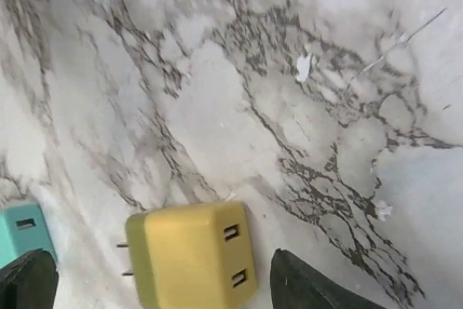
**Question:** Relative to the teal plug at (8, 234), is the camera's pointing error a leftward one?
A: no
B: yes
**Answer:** A

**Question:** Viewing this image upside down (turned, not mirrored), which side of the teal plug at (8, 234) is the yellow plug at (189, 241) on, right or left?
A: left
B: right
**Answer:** A

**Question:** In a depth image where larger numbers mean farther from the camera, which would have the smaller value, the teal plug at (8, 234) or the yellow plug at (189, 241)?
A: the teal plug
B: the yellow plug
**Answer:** B

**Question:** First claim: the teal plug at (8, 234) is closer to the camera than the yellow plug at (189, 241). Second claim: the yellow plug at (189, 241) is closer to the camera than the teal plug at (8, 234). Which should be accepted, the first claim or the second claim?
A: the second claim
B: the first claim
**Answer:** A

